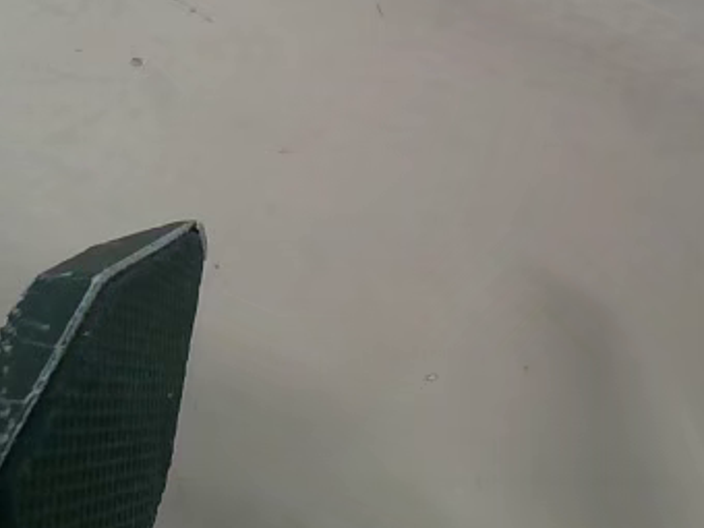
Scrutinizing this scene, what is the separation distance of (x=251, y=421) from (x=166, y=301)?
1.07 inches

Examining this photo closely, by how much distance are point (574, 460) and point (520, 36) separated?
9.4 cm

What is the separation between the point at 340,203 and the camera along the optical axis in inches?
5.39

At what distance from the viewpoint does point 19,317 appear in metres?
0.072

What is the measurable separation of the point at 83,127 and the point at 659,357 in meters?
0.101

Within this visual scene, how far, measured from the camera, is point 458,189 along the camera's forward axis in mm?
141

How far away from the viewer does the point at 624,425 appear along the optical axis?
117 millimetres

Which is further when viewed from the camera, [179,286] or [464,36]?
[464,36]

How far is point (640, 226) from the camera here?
13.8 centimetres

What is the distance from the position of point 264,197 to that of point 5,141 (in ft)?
0.143

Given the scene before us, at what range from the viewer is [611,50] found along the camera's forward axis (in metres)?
0.169

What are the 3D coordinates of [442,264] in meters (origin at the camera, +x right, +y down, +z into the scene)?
(0.014, 0.000, 0.131)

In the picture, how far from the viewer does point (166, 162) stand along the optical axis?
5.48 inches

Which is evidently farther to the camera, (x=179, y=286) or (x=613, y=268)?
(x=613, y=268)

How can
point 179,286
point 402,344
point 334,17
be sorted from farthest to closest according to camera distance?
point 334,17 > point 402,344 > point 179,286

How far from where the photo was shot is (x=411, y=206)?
138mm

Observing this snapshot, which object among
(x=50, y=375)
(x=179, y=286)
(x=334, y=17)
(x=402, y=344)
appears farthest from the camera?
(x=334, y=17)

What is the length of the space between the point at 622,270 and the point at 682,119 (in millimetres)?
44

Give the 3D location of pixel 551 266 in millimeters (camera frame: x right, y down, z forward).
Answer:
(32, 0, 132)

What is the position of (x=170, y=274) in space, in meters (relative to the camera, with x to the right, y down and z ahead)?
(-0.019, 0.001, 0.091)

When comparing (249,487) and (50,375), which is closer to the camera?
(50,375)

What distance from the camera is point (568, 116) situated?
15.5cm

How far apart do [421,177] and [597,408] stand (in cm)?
4.9
